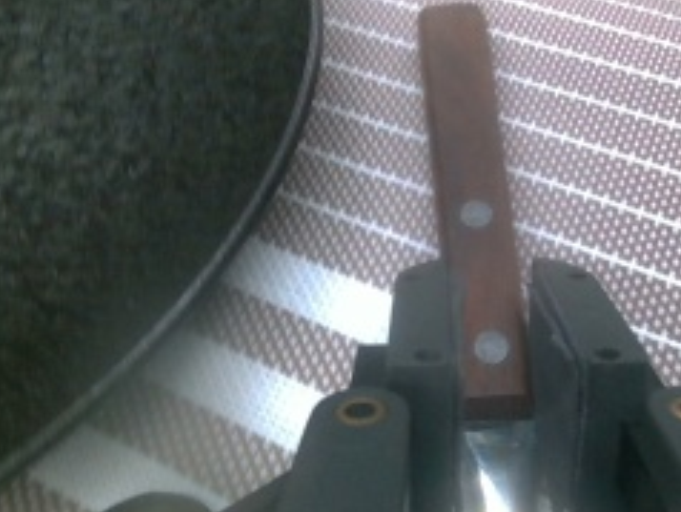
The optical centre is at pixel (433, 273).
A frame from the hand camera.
Q1. in camera coordinates (x right, y down, z forward), what is the position of the brown riveted wooden handle? use inches.
A1. (0.2, -1.8, 4.8)

